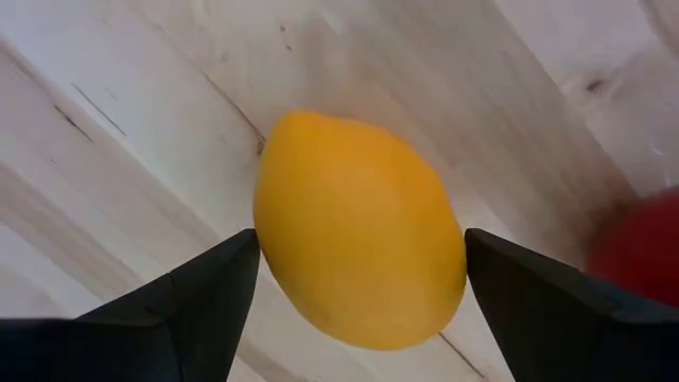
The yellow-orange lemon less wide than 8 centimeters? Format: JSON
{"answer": true}
